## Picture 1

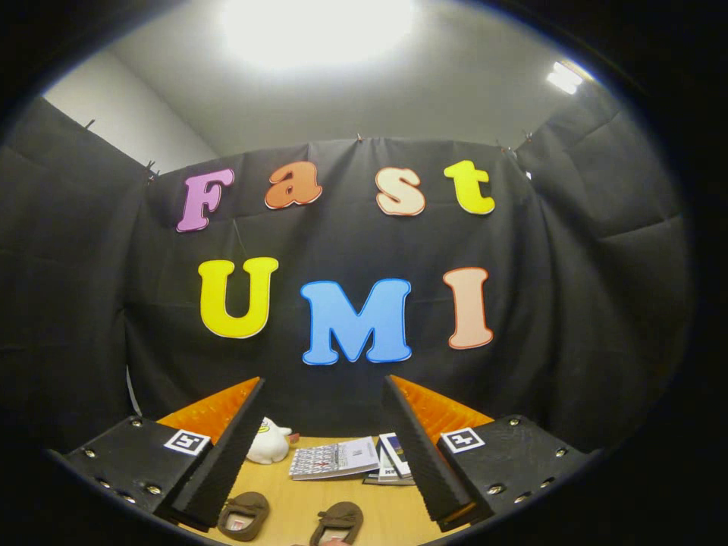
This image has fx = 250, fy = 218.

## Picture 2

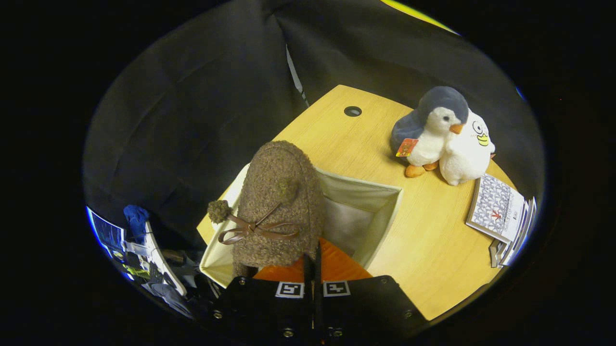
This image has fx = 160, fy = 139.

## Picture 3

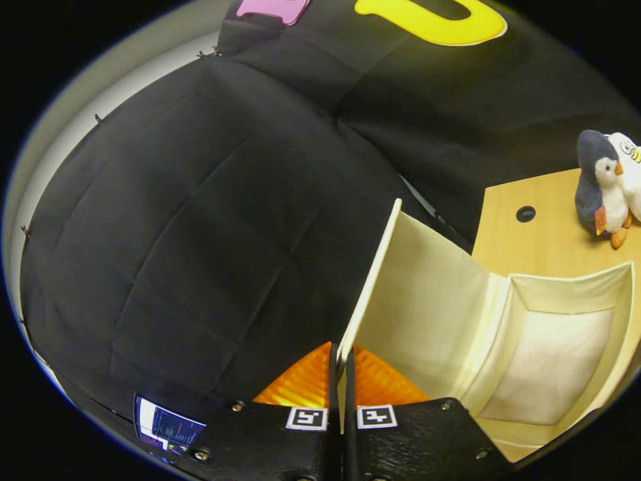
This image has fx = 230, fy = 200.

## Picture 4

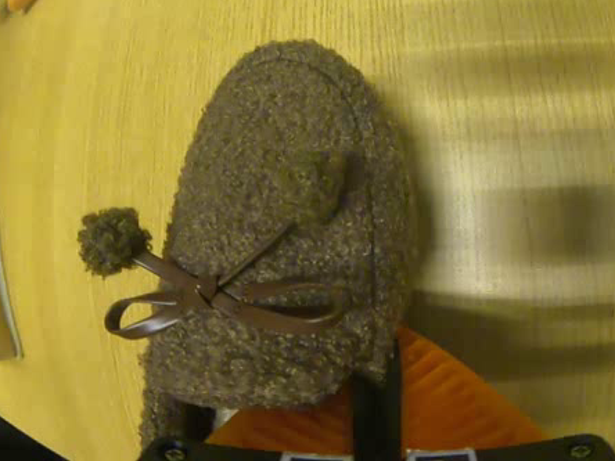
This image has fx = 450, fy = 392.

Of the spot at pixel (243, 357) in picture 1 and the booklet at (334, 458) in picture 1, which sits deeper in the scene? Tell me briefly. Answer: The spot at pixel (243, 357) in picture 1.
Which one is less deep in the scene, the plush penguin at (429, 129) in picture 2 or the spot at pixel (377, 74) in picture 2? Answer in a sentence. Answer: That's the plush penguin at (429, 129) in picture 2.
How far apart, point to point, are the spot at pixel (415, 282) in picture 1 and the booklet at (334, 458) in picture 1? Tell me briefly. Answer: About 664 millimeters apart.
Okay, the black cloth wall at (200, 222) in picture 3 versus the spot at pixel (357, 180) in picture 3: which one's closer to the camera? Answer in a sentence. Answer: The black cloth wall at (200, 222) in picture 3 is nearer.
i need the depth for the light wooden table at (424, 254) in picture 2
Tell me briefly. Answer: Close to 244 millimeters.
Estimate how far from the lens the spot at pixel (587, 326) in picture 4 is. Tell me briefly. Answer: Roughly 177 millimeters from the viewpoint.
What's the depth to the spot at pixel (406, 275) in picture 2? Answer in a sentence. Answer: Its depth is about 234 millimeters.
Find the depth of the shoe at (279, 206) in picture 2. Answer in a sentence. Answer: It's about 125 millimeters away.
